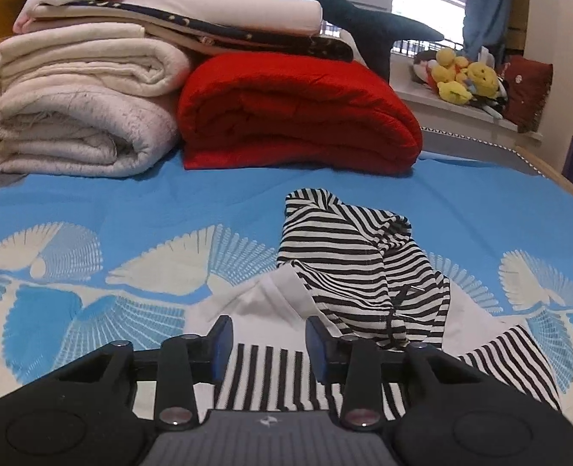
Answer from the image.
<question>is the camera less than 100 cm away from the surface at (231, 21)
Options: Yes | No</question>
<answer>Yes</answer>
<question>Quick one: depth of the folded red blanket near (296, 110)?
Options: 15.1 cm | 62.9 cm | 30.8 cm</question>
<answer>62.9 cm</answer>
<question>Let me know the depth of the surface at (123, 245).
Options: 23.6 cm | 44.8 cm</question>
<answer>44.8 cm</answer>
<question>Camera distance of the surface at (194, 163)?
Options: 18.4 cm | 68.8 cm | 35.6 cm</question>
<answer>68.8 cm</answer>
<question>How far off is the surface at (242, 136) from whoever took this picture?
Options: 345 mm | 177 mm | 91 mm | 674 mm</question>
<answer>674 mm</answer>
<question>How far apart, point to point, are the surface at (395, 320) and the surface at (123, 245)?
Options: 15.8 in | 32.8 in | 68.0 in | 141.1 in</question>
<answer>15.8 in</answer>
